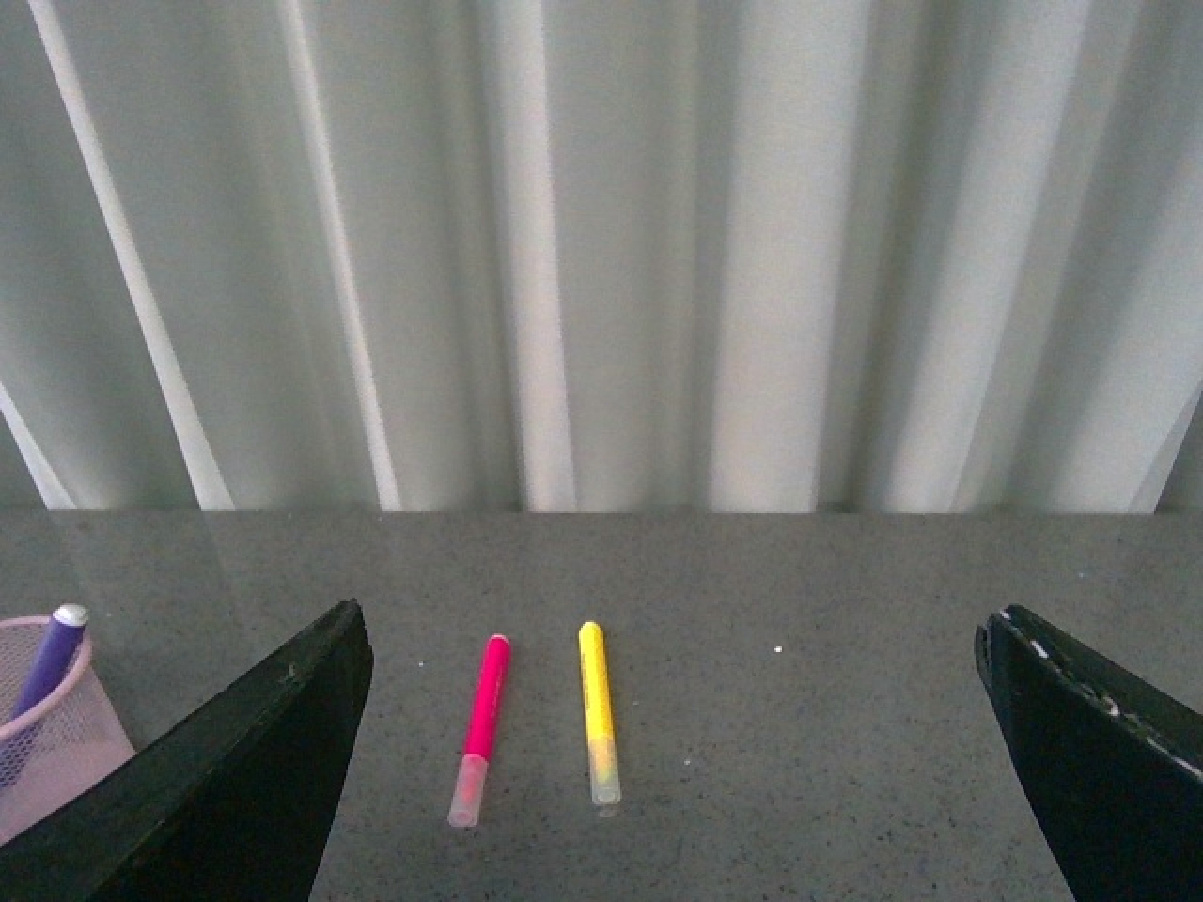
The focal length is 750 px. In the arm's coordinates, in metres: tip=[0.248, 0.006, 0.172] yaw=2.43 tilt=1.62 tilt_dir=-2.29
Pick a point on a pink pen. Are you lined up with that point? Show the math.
Pink pen: at (482, 728)
Spot straight below the gripper: below the image
Offset right in the image ≈ -0.085 m
Offset up in the image ≈ 0.237 m
Image right, in the arm's axes = (cos(yaw), sin(yaw)) = (cos(2.43), sin(2.43)) = (-0.757, 0.653)
Image up, in the arm's axes = (-sin(yaw), cos(yaw)) = (-0.653, -0.757)
Move = offset right · image right + offset up · image up = -0.085 · (-0.757, 0.653) + 0.237 · (-0.653, -0.757) = (-0.090, -0.235) m
Target = tip + move = (0.248, 0.006) + (-0.090, -0.235) = (0.158, -0.229) m
Length of the move = √((-0.090)² + (-0.235)²) = 0.252 m
Lined up (within 0.02 m)? 0.252 ≥ 0.02, so no
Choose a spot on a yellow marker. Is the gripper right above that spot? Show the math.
Yellow marker: at (594, 681)
Spot straight below the gripper: below the image
Offset right in the image ≈ -0.020 m
Offset up in the image ≈ 0.273 m
Image right, in the arm's axes = (cos(yaw), sin(yaw)) = (cos(2.43), sin(2.43)) = (-0.757, 0.653)
Image up, in the arm's axes = (-sin(yaw), cos(yaw)) = (-0.653, -0.757)
Move = offset right · image right + offset up · image up = -0.020 · (-0.757, 0.653) + 0.273 · (-0.653, -0.757) = (-0.163, -0.220) m
Target = tip + move = (0.248, 0.006) + (-0.163, -0.220) = (0.085, -0.214) m
Length of the move = √((-0.163)² + (-0.220)²) = 0.274 m
Lined up (within 0.02 m)? 0.274 ≥ 0.02, so no
